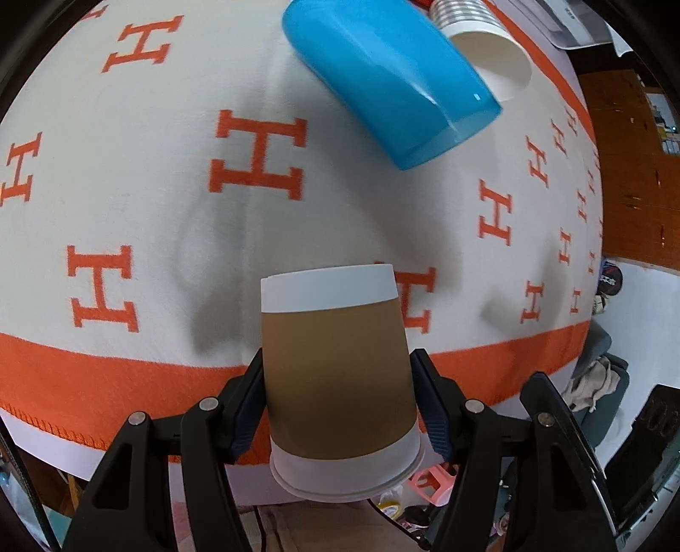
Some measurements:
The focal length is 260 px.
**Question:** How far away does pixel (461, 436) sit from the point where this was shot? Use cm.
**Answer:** 6.7

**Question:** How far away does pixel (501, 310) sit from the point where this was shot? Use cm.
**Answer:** 20.1

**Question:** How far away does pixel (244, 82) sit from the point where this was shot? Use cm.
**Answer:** 10.0

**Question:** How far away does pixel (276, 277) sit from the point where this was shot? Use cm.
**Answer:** 8.7

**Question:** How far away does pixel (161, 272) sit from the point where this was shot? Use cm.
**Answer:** 10.6

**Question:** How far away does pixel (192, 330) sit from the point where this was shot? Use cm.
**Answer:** 11.7

